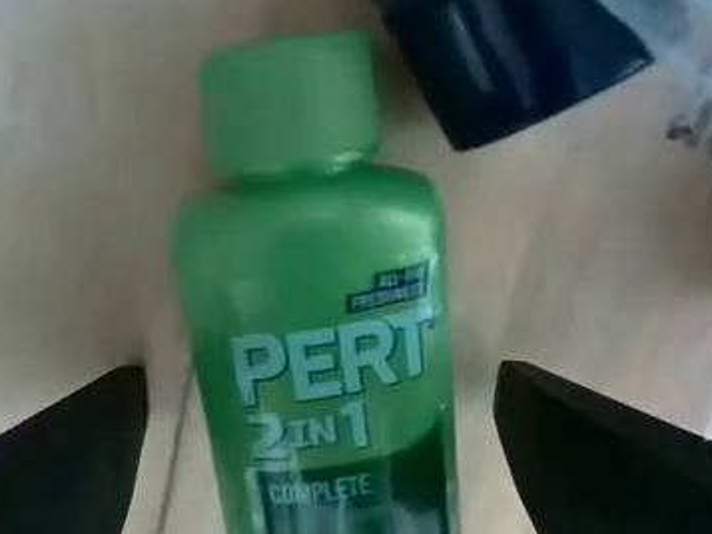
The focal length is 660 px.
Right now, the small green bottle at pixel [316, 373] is 3.3 cm from the gripper tips.
